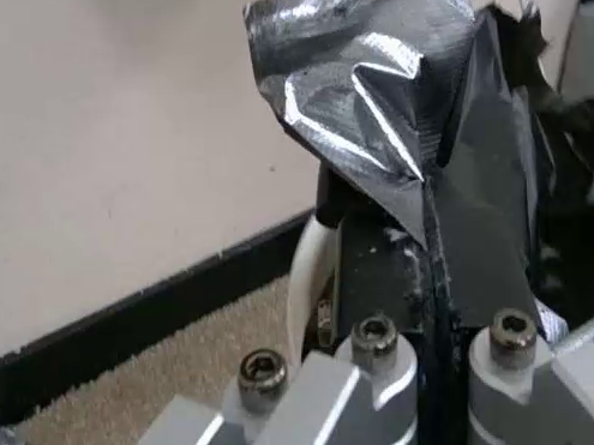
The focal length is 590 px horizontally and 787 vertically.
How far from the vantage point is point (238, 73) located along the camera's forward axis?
590mm

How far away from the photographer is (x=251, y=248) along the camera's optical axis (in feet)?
2.250

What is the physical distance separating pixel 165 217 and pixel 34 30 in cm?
19.1

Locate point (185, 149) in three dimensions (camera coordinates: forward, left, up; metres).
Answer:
(0.587, 0.107, 0.055)

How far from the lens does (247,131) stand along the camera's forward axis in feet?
2.060

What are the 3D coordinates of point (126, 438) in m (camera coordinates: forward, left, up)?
(0.569, 0.152, -0.146)

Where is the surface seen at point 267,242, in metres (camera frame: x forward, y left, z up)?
(0.698, 0.032, -0.017)

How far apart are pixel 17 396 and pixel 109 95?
0.731 feet

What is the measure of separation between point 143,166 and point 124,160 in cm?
2.1

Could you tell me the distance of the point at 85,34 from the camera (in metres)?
0.486

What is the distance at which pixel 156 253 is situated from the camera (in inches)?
24.24

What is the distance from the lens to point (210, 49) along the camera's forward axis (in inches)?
22.04

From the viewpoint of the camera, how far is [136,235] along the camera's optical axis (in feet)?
1.944

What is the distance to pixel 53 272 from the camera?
0.555 metres

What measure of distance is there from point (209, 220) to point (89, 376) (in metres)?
0.160

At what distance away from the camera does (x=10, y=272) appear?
1.739 feet

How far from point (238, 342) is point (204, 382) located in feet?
0.175
